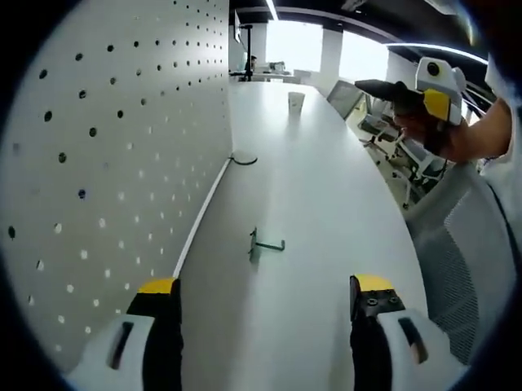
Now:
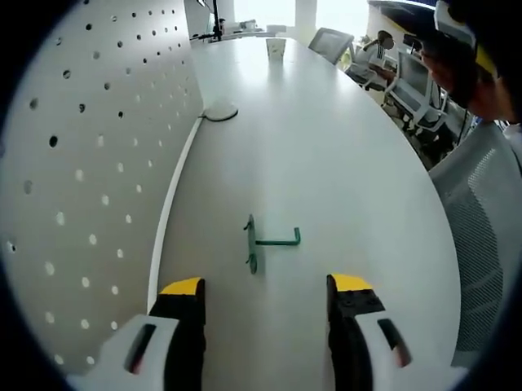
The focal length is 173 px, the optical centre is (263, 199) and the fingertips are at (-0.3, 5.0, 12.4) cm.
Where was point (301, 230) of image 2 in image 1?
[286, 242]
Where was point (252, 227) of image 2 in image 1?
[255, 234]
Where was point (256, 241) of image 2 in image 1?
[256, 243]
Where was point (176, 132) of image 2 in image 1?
[207, 164]
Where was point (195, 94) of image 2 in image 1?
[227, 132]
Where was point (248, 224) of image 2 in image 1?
[253, 232]
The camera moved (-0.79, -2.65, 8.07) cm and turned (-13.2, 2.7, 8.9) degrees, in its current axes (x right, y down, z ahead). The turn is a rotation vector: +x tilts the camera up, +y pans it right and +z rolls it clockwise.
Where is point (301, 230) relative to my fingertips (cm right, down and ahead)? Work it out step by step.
In image 1: (286, 242)
Lens distortion: small
Corrected for the turn = (286, 242) rotated by (13.2, -2.7, -8.9) degrees = (280, 198)
Parallax in y = 198 - 230 = -32 px
Pixels from centre = 198 - 199 = -1 px
Depth = (focal length × move down - pixels from centre × move ahead) / parallax = (173 × (-2.65) - (-1) × 8.07) / (-32) = (-458.45 - (-8.07)) / (-32) = -450.38 / (-32) = 14.1 cm
Right of the camera = (x - centre x) × depth / focal length = (301 - 263) × 14.1 / 173 = 3.1 cm
Down from the camera = (y - centre y) × depth / focal length = (230 - 199) × 14.1 / 173 = 2.5 cm
Offset = (right, down, depth) - fingertips = (3.1, 2.5, 14.1) - (-0.3, 5.0, 12.4) = (3.4, -2.5, 1.7) cm
Between the fingers? no
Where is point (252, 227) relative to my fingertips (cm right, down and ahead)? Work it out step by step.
In image 1: (255, 234)
Lens distortion: small
Corrected for the turn = (255, 234) rotated by (13.2, -2.7, -8.9) degrees = (249, 195)
Parallax in y = 195 - 227 = -32 px
Pixels from centre = 195 - 199 = -4 px
Depth = (focal length × move down - pixels from centre × move ahead) / parallax = (173 × (-2.65) - (-4) × 8.07) / (-32) = (-458.45 - (-32.28)) / (-32) = -426.17 / (-32) = 13.3 cm
Right of the camera = (x - centre x) × depth / focal length = (252 - 263) × 13.3 / 173 = -0.8 cm
Down from the camera = (y - centre y) × depth / focal length = (227 - 199) × 13.3 / 173 = 2.2 cm
Offset = (right, down, depth) - fingertips = (-0.8, 2.2, 13.3) - (-0.3, 5.0, 12.4) = (-0.5, -2.8, 0.9) cm
Between the fingers? no
